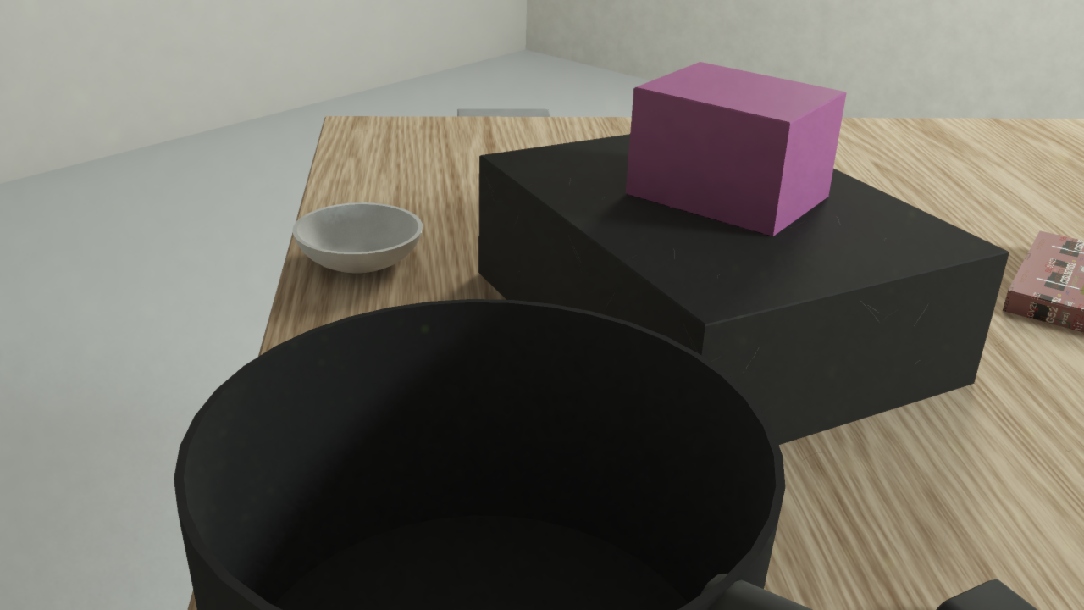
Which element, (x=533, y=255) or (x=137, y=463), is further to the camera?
(x=137, y=463)

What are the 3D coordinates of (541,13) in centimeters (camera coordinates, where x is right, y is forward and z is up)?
(-0.2, 449.7, 126.3)

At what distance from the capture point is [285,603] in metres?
0.43

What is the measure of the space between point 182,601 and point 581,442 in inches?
51.79

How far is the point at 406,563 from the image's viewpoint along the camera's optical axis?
45.5cm

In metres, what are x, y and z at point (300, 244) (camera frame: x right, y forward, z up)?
(-0.162, 0.698, 0.041)

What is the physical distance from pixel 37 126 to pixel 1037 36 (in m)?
3.05

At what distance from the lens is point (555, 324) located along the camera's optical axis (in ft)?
1.44

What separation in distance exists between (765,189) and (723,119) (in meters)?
0.04

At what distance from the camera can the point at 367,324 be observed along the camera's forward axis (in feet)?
1.39

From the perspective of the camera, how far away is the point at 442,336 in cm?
44.1

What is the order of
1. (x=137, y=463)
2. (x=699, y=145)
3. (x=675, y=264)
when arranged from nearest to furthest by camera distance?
1. (x=675, y=264)
2. (x=699, y=145)
3. (x=137, y=463)

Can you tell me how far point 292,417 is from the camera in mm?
413

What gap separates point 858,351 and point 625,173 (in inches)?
7.59

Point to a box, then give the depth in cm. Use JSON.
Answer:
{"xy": [745, 296], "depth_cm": 51.2}

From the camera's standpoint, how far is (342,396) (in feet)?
1.41

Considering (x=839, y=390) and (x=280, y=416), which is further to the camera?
(x=839, y=390)

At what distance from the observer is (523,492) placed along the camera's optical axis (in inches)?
18.84
